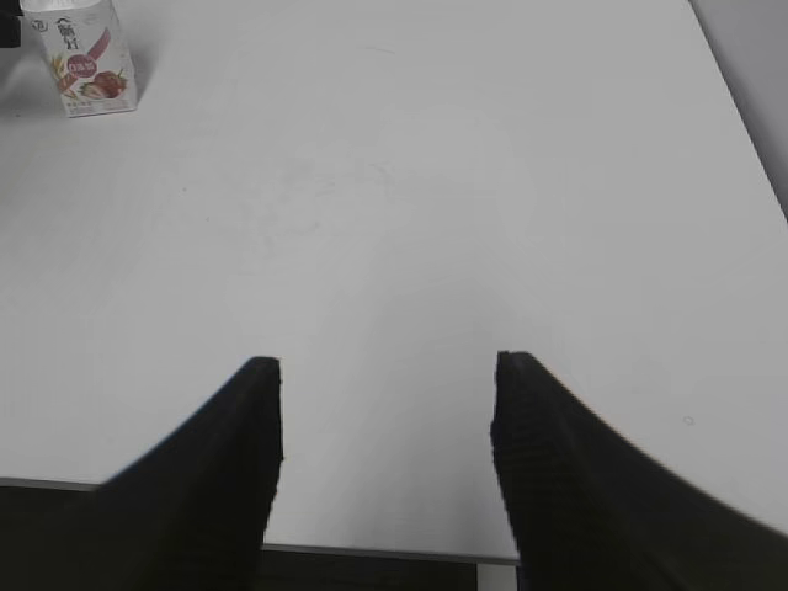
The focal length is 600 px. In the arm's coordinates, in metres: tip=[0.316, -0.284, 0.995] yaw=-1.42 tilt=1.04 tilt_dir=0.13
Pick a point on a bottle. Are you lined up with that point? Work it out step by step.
Bottle: at (90, 62)
Where the gripper would land if lowered straight down: (364, 582)
Offset right in the picture ≈ -0.203 m
Offset up in the picture ≈ 0.334 m
Picture right, in the arm's axes = (cos(yaw), sin(yaw)) = (cos(-1.42), sin(-1.42)) = (0.150, -0.989)
Picture up, in the arm's axes = (-sin(yaw), cos(yaw)) = (0.989, 0.150)
Move = offset right × picture right + offset up × picture up = -0.203 × (0.150, -0.989) + 0.334 × (0.989, 0.150) = (0.300, 0.251) m
Goal = tip + move = (0.316, -0.284) + (0.300, 0.251) = (0.616, -0.033) m
Length of the move = √(0.300² + 0.251²) = 0.391 m
Lined up (within 0.02 m)? 0.391 ≥ 0.02, so no
